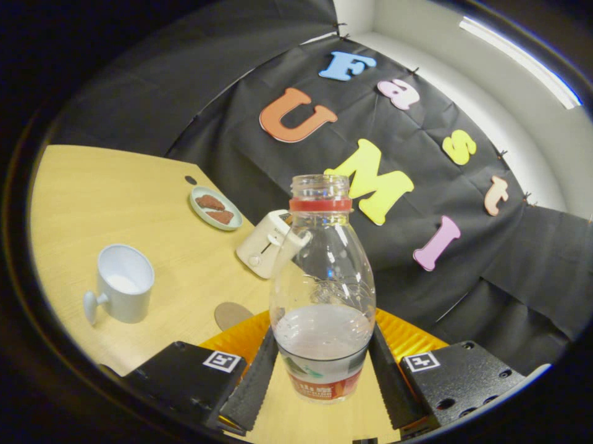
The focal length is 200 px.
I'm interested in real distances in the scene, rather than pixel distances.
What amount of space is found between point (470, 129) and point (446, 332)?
140.3 centimetres

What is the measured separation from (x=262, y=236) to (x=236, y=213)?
0.305 metres

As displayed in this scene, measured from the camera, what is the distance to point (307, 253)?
91mm

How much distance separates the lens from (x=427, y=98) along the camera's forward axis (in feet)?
2.598

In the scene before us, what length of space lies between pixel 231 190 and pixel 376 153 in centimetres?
69.5

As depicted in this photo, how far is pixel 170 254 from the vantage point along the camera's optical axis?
0.365 metres

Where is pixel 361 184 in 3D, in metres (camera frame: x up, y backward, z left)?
(0.195, -0.847, -0.283)

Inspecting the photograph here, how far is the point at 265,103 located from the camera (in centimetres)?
87.5

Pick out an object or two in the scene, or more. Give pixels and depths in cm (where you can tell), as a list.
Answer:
- white cup (121, 283)
- white toaster (266, 243): 49.7 cm
- round brown coaster (231, 314): 34.4 cm
- small plate (215, 208): 67.9 cm
- wooden table (108, 203)
- yellow ribbed mat (404, 336): 8.3 cm

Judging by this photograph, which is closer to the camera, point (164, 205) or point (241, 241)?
point (164, 205)

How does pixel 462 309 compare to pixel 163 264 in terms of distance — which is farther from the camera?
pixel 462 309

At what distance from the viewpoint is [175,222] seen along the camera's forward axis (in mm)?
475

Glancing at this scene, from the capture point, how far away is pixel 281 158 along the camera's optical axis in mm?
883

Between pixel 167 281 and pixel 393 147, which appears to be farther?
pixel 393 147

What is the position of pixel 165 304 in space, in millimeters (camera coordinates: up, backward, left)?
(-149, -255, 223)

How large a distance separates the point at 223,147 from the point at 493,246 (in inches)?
64.30

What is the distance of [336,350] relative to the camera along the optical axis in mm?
82

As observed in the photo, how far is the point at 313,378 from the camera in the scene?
0.085 m
